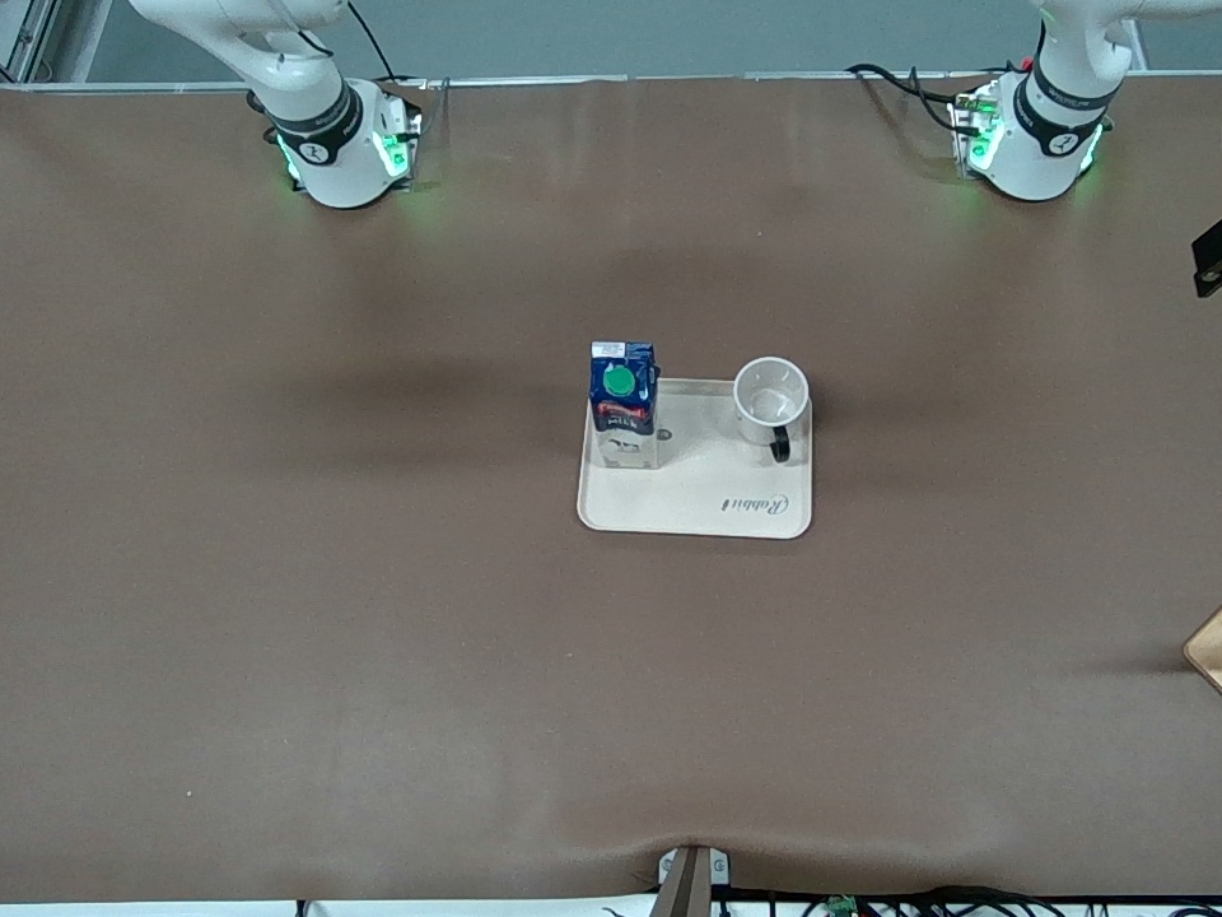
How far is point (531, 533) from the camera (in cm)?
110.1
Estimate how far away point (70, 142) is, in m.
1.340
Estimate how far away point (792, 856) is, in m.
0.945
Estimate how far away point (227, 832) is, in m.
0.981
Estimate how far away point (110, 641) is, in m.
1.060
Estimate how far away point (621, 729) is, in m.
1.012
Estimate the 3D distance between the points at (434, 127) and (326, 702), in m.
0.882
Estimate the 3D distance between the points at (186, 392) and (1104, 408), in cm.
127.7
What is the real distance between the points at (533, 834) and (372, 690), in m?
0.265
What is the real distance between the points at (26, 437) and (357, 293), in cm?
48.6
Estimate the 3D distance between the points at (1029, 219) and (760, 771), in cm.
88.4
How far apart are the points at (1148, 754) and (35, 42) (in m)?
3.179
